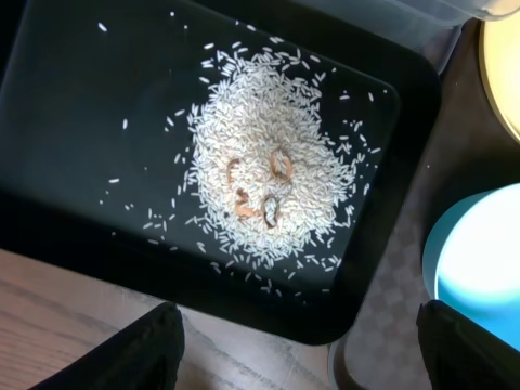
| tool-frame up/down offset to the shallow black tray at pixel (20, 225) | 4 cm down |
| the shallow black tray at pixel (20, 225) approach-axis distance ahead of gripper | 12 cm |
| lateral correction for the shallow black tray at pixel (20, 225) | left |
